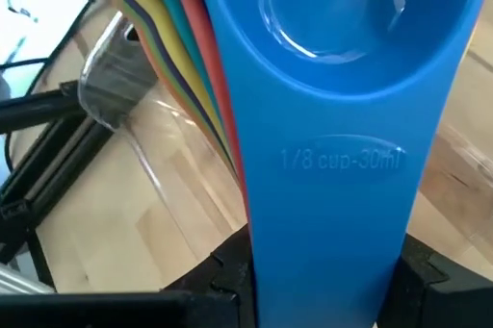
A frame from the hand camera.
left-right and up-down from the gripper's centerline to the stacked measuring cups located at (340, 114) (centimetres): right 0 and up 5
